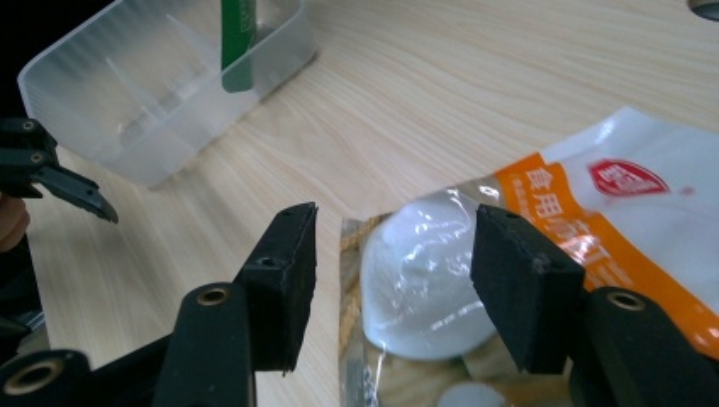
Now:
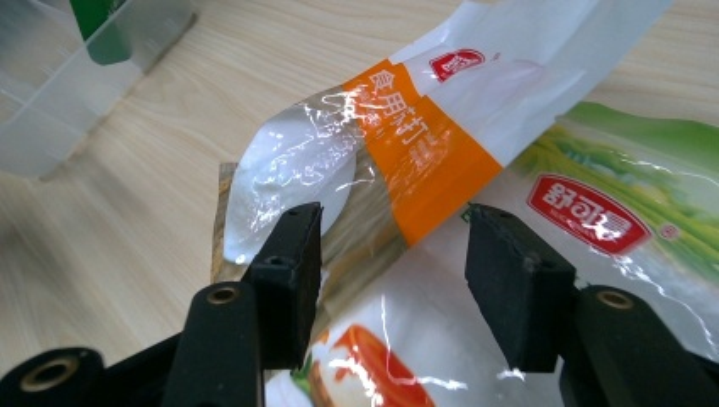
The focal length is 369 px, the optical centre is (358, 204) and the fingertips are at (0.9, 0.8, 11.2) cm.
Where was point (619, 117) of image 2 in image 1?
out of view
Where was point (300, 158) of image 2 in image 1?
[453, 247]
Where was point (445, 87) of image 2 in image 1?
[622, 209]
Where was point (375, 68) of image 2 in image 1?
[528, 162]
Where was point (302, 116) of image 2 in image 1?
[452, 201]
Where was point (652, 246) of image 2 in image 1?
out of view
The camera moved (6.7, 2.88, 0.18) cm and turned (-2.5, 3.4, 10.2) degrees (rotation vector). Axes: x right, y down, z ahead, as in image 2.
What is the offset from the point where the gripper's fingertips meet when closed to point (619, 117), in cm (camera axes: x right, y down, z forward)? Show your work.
Same point in image 1: out of view, so can't triangulate
Estimated depth ≈ 15.1 cm
Right of the camera = (x - centre x) × depth / focal length = (619 - 358) × 15.1 / 369 = 10.7 cm
Down from the camera = (y - centre y) × depth / focal length = (117 - 204) × 15.1 / 369 = -3.6 cm
Offset = (right, down, depth) - fingertips = (10.7, -3.6, 15.1) - (0.9, 0.8, 11.2) = (9.8, -4.4, 3.9) cm
Between the fingers? no
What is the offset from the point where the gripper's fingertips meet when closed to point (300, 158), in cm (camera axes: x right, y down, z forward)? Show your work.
Same point in image 1: (453, 247)
Lens distortion: small
Without the rotation = (453, 247) rotated by (2.5, -3.4, -10.2) degrees = (434, 215)
Shift in x = 434 - 300 = 134 px
Pixels from centre = 434 - 358 = 76 px
Depth = (focal length × move right - pixels from centre × move ahead) / shift = (369 × 6.7 - 76 × 0.18) / 134 = (2472.3 - 13.68) / 134 = 2458.62 / 134 = 18.3 cm
Right of the camera = (x - centre x) × depth / focal length = (300 - 358) × 18.3 / 369 = -2.9 cm
Down from the camera = (y - centre y) × depth / focal length = (158 - 204) × 18.3 / 369 = -2.3 cm
Offset = (right, down, depth) - fingertips = (-2.9, -2.3, 18.3) - (0.9, 0.8, 11.2) = (-3.8, -3.1, 7.1) cm
Between the fingers? no
